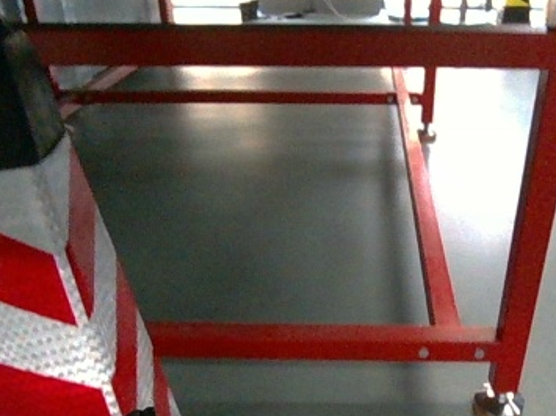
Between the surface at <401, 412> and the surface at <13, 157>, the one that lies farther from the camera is the surface at <401, 412>.
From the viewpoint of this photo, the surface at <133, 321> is 69.0 centimeters away.
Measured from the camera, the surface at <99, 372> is 56.1 centimeters away.
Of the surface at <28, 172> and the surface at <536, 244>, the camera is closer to the surface at <28, 172>.
